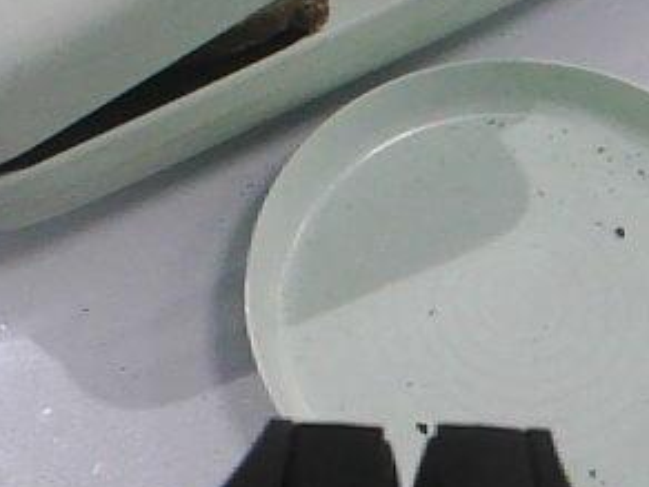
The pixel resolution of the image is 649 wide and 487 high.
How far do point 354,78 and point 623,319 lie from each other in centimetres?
13.6

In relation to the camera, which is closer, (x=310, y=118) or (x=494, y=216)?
(x=494, y=216)

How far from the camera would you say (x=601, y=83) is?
1.291 ft

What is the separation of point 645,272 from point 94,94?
0.191 meters

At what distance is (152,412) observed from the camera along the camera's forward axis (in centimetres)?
35.7

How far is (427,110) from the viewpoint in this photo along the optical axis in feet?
1.317

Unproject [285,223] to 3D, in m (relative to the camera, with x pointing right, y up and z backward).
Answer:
(-0.013, 0.007, -0.377)

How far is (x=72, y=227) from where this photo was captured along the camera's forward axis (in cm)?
39.3

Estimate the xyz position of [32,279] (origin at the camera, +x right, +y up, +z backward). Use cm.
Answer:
(-10.0, -1.2, -38.4)

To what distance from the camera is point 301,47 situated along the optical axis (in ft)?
1.168

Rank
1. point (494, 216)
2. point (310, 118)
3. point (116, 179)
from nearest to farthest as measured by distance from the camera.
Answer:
point (116, 179), point (494, 216), point (310, 118)

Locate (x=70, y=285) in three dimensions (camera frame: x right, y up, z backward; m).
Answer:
(-0.087, -0.015, -0.382)

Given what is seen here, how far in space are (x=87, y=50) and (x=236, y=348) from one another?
11.2 cm

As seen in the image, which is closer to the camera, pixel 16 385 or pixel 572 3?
pixel 16 385

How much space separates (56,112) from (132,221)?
0.272 ft

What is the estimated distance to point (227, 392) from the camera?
0.360m

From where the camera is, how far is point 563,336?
1.179ft

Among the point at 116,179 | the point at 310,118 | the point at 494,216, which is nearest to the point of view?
the point at 116,179

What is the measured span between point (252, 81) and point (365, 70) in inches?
1.94

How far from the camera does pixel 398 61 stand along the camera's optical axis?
0.421 m

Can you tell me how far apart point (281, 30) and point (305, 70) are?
17 mm

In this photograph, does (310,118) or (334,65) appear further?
(310,118)

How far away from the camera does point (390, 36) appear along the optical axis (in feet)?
1.235
